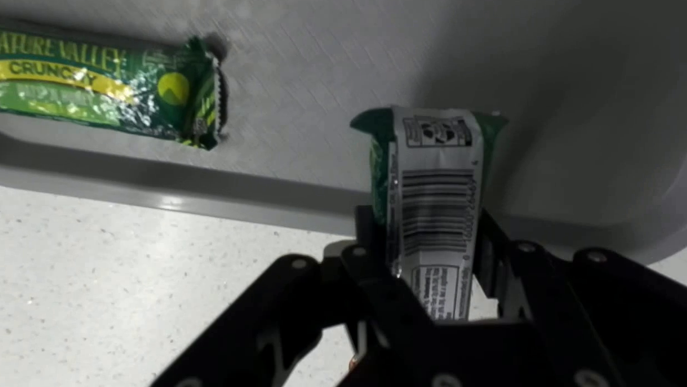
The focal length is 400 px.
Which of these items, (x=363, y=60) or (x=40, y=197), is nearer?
(x=363, y=60)

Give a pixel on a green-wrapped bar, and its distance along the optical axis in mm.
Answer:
(436, 159), 136 mm

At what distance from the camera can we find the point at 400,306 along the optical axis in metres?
0.092

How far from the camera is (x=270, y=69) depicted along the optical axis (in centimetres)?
19.6

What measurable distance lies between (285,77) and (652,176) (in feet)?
0.653

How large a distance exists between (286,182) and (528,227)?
0.438ft

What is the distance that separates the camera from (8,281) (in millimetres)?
246

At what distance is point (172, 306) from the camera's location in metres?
0.251

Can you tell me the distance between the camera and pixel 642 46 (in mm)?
190

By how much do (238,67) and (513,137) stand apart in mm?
142

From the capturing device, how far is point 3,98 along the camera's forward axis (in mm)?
178

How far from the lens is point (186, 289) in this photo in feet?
0.807

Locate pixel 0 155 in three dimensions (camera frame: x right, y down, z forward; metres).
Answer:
(-0.172, -0.019, 0.204)

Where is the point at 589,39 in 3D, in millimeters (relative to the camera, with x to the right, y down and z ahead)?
(116, -73, 189)

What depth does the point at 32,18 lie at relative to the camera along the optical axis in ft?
0.621

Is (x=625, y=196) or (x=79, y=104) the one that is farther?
(x=625, y=196)

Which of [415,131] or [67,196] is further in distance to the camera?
[67,196]

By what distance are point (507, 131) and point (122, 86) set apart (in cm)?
18.3
